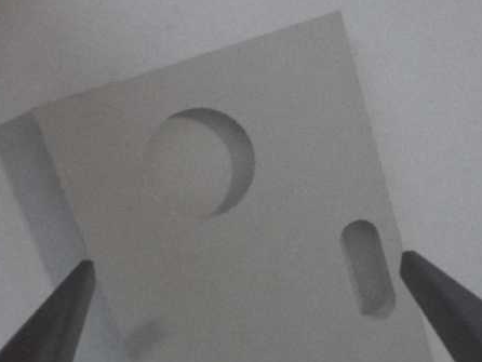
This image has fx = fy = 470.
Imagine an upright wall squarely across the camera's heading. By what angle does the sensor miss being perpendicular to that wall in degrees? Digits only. 16
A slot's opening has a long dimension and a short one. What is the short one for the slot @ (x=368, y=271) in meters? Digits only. 0.012
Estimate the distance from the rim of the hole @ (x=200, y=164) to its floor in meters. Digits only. 0.004
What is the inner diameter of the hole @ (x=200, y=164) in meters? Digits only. 0.030
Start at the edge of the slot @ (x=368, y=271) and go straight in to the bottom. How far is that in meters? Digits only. 0.005
